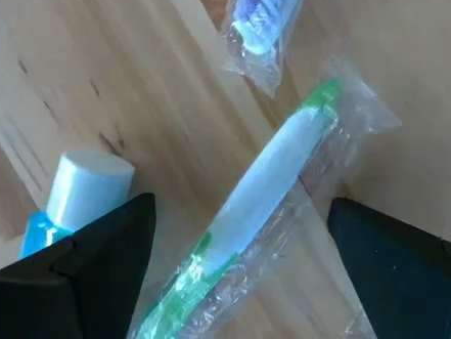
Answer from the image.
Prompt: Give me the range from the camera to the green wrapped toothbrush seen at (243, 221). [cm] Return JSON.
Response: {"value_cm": 8.9}

